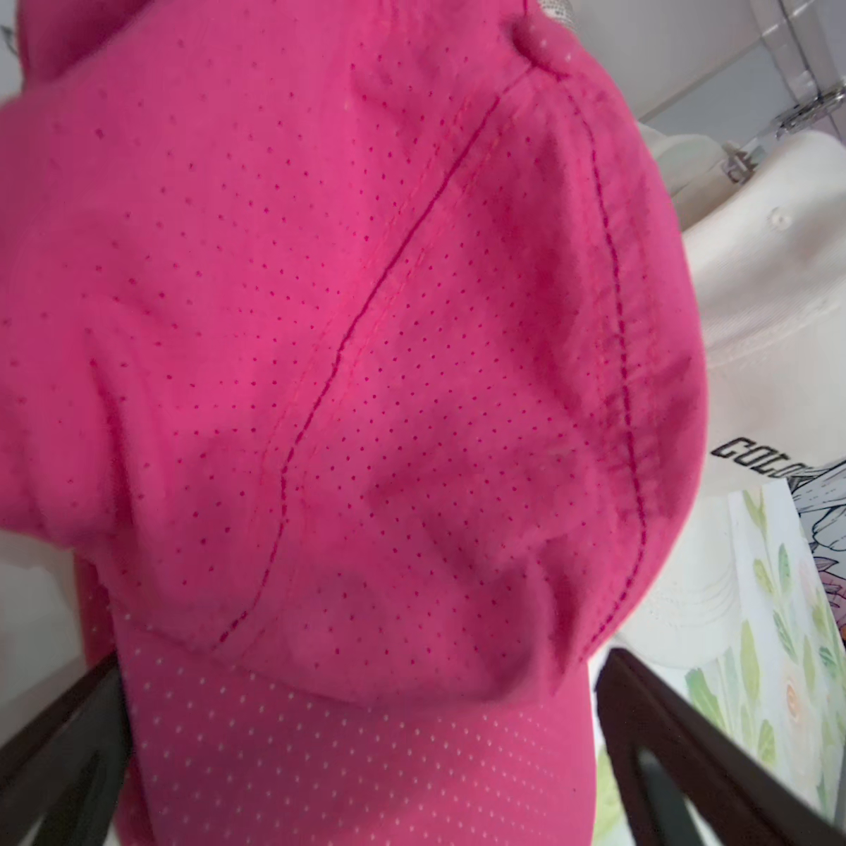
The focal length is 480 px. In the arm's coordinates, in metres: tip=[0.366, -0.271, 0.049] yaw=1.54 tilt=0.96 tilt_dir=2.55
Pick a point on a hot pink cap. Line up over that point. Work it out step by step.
Hot pink cap: at (269, 327)
Spot straight below the gripper: (375, 677)
Gap right in the image ~ -0.034 m
Gap up in the image ~ 0.056 m
Image right, in the arm's axes = (cos(yaw), sin(yaw)) = (cos(1.54), sin(1.54)) = (0.031, 1.000)
Image up, in the arm's axes = (-sin(yaw), cos(yaw)) = (-1.000, 0.031)
Move = gap right * image right + gap up * image up = -0.034 * (0.031, 1.000) + 0.056 * (-1.000, 0.031) = (-0.057, -0.032) m
Goal = tip + move = (0.366, -0.271) + (-0.057, -0.032) = (0.309, -0.303) m
Length of the move = sqrt((-0.057)**2 + (-0.032)**2) = 0.065 m
Lined up before moving (within 0.02 m)? 0.065 >= 0.02, so no
